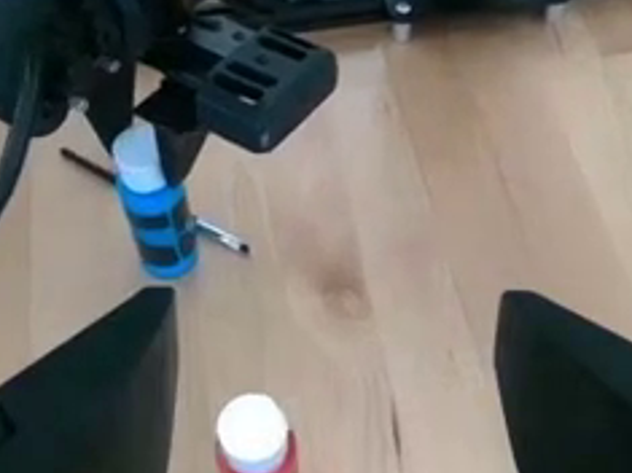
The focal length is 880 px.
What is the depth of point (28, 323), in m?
0.480
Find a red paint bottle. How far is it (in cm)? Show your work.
Pixel: (254, 436)
Opposite edges: (219, 467), (297, 462)
Size in pixels = sqrt((297 - 219)**2 + (467 - 462)**2) = 78 px
True size ~ 3.2 cm
Distance = focal length * true size / size in pixels = 880 * 3.2 / 78 = 36.1 cm
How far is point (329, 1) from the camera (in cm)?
58.7
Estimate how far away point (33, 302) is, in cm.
48.8
